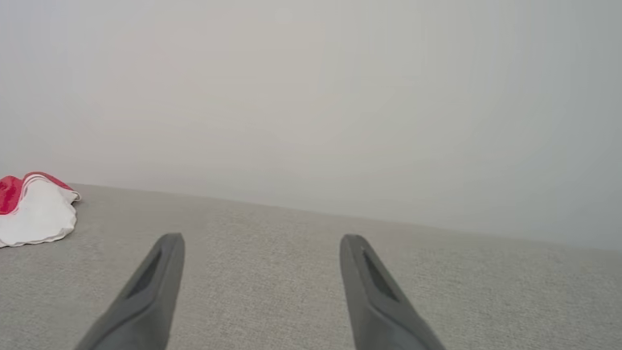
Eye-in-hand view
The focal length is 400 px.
Prompt: Point (104, 93): more than 0.4 metres from the lens or not?
Response: yep

Prompt: How far into the scene is point (64, 267), counting from the camera, in m? Leave out the unit.
Response: 0.341

Prompt: Can you tell if point (161, 31) is more than 0.4 metres away from the camera?
Response: yep

Prompt: I want to know how far point (210, 44) is from point (276, 150). I need it in m. Leave out the unit.
Response: 0.189

Prompt: Depth to point (210, 44), please. I need it in m. Leave out the unit.
Response: 0.586

Prompt: Which one is deeper in the image, point (566, 283) or point (276, 150)?
Response: point (276, 150)

Prompt: I'd like the distance from the camera to point (160, 117). I need it in m. Leave out the unit.
Response: 0.663

